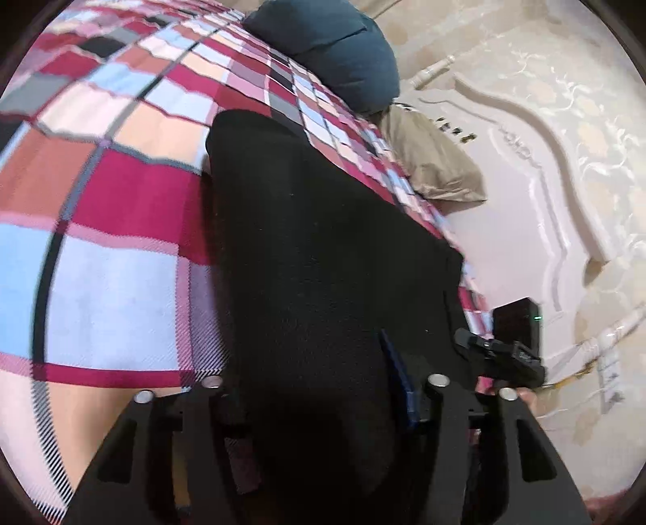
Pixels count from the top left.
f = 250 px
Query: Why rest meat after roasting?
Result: Resting lets the juices settle back into the meat so it stays moist when cut.
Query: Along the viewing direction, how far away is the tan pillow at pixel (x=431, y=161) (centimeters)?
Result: 63
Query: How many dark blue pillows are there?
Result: Just one
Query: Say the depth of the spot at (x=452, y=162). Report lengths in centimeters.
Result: 68
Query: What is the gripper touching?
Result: It appears to be touching the piece of black fabric lying on the bed.
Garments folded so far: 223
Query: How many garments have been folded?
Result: 223 garments
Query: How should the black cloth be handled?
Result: Grip it gently by an edge and lift slowly so it doesn't bunch up or snag.
